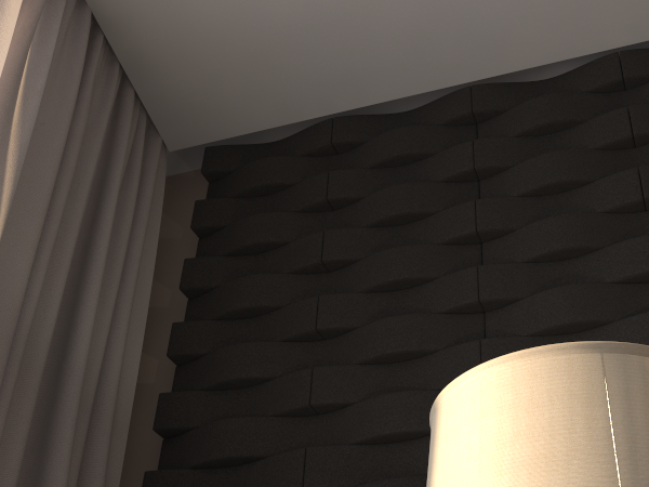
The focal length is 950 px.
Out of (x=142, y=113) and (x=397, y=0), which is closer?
(x=397, y=0)

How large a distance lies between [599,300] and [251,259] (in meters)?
0.95

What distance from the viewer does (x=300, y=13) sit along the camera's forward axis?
2.41m

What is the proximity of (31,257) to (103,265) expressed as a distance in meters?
0.30

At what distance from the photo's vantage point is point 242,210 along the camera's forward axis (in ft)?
8.69

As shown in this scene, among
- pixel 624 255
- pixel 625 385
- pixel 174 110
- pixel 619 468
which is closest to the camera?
pixel 619 468

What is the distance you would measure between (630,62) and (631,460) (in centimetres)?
154

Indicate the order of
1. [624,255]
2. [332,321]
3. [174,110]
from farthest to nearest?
1. [174,110]
2. [332,321]
3. [624,255]

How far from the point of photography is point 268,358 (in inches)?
90.0

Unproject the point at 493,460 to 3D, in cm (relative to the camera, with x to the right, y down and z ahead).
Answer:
(21, 27, 115)

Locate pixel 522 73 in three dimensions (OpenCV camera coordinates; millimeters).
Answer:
(554, -477, 2621)

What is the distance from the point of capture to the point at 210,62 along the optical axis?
2.57 m

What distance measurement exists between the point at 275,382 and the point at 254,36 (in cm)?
89

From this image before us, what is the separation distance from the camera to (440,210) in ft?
7.73

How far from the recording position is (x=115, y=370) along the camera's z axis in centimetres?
232

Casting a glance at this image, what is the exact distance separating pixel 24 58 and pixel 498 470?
4.74 ft

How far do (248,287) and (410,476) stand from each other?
2.33ft

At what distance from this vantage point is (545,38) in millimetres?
2405

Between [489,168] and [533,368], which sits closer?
[533,368]

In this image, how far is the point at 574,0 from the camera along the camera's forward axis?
7.56ft

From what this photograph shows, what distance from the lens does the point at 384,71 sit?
2.54m

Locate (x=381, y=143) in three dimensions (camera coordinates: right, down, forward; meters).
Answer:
(0.15, -0.27, 2.55)
